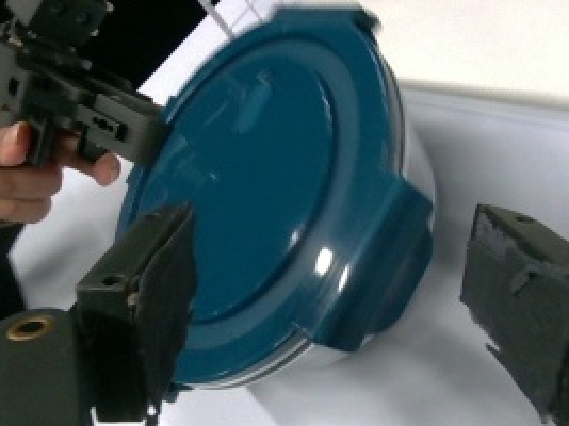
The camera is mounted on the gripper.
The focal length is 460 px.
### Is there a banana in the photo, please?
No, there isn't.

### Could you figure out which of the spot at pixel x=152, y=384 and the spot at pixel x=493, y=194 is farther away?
The spot at pixel x=493, y=194

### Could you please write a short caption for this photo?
A round container with a blue lid is tilted above a white surface, with dark gripper jaws and a person's fingers nearby.

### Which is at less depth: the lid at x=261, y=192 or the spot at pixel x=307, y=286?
The spot at pixel x=307, y=286

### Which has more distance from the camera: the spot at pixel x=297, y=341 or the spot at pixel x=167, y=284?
The spot at pixel x=297, y=341

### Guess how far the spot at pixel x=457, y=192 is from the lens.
About 8.3 in

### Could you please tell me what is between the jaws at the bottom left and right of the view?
A round container with a blue lid

